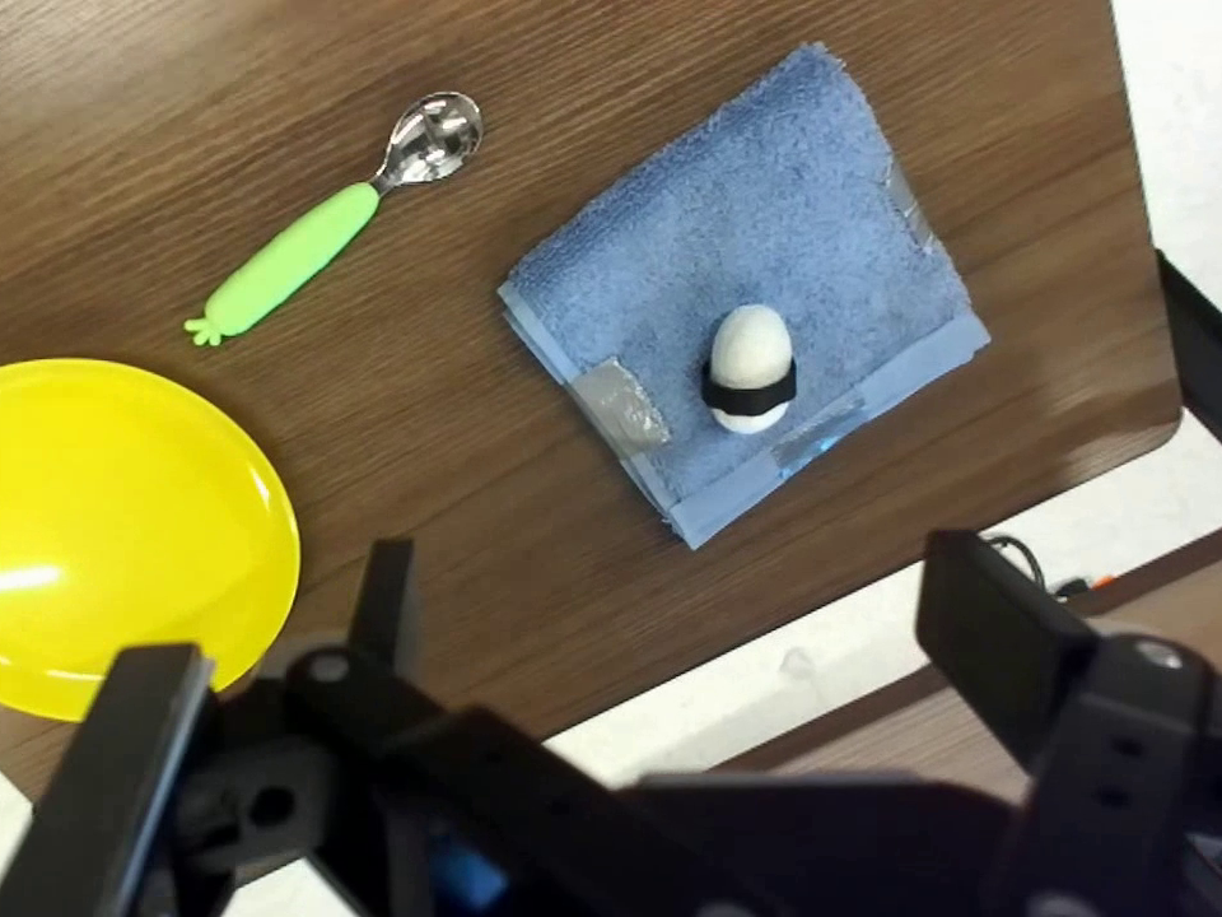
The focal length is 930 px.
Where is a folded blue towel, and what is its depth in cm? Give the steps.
Pixel: (789, 191)
Edges: (589, 419), (908, 186)
Apparent size = √((908 − 589)² + (419 − 186)²) = 395 px
Real size ≈ 17.3 cm
Depth = focal length × real size / apparent size = 930 × 17.3 / 395 = 40.7 cm
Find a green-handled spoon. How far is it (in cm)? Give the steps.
Pixel: (288, 260)
Edges: (212, 345), (474, 102)
Apparent size = √((474 − 212)² + (345 − 102)²) = 357 px
Real size ≈ 15.0 cm
Depth = focal length × real size / apparent size = 930 × 15.0 / 357 = 39.1 cm
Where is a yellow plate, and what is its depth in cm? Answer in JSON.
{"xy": [78, 534], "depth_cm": 43.6}
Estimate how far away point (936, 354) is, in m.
0.443
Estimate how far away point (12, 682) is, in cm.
45.0
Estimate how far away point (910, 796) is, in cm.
9.4
